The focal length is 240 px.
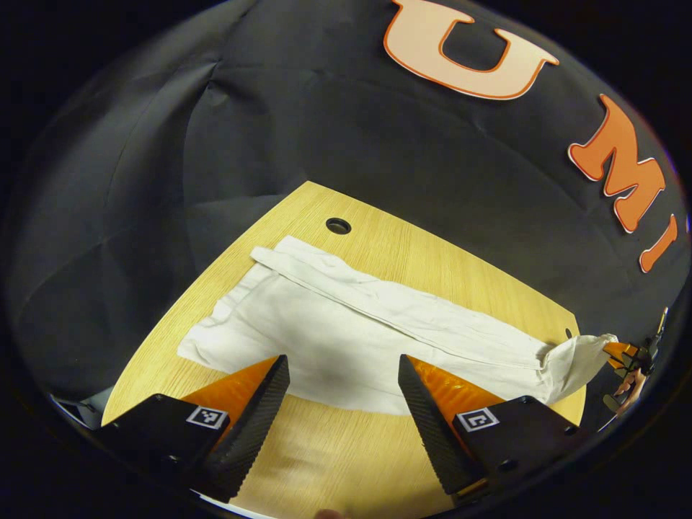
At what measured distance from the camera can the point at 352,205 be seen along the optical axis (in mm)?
560

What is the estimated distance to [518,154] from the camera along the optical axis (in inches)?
11.42

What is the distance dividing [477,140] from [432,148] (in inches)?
3.54

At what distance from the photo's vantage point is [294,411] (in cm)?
21.0

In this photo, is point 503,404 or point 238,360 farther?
point 238,360

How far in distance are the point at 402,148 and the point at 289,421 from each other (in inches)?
20.56

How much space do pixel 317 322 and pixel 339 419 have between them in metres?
0.156

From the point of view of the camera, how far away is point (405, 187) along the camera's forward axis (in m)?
0.463

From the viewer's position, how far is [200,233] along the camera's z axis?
1.687 feet

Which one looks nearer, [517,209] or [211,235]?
[517,209]

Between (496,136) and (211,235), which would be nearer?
(496,136)

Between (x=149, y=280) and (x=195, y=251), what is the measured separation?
17.2cm

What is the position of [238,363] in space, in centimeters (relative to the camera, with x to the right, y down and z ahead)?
(-12.9, 14.1, 22.8)

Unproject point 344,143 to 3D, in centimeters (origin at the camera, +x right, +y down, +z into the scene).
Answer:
(-0.2, -26.4, 41.1)

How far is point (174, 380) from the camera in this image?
18.5cm

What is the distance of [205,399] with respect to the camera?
7.3cm

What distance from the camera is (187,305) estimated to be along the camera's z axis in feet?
0.883

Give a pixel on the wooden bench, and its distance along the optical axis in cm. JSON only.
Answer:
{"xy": [388, 252], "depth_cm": 48.9}
